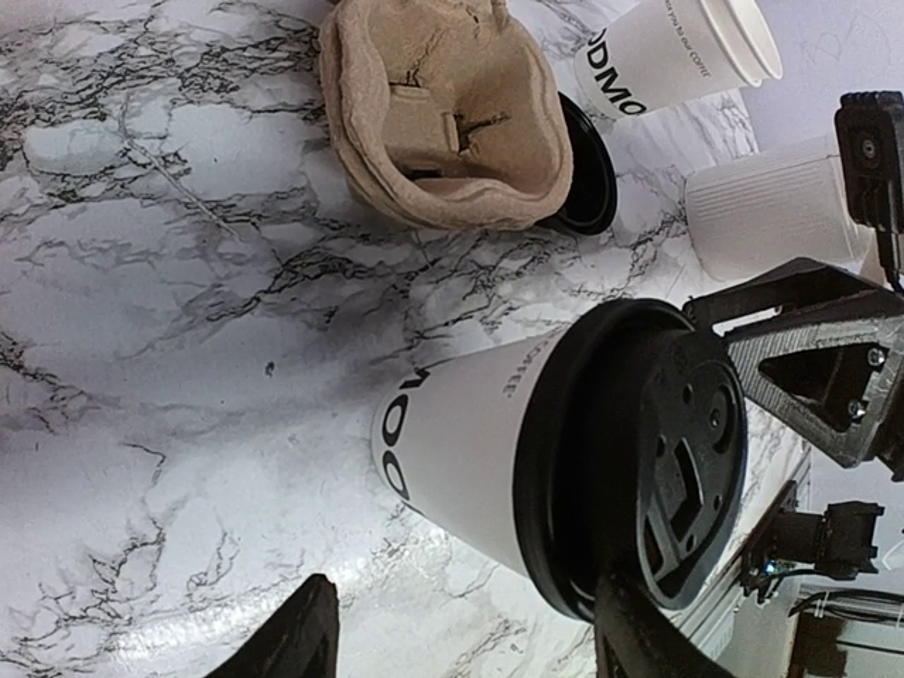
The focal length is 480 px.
In this image, the ribbed white cylinder sits on the gripper's right.
The remaining forward travel before the fingers are even with the lidless white cup @ column 670, row 52 is 21.9 centimeters.
In the wrist camera image, the vertical offset of the black lid @ column 591, row 204 from the gripper's pointing line is 5.4 centimeters up.
Ignoring sideways offset, the black lid @ column 591, row 204 is ahead of the fingertips along the approach axis by 20.9 centimeters.
For the fingertips to be even with the ribbed white cylinder, the arm must advance 26.2 centimeters.
In the photo, the black lid @ column 591, row 204 is found to the right of the gripper.
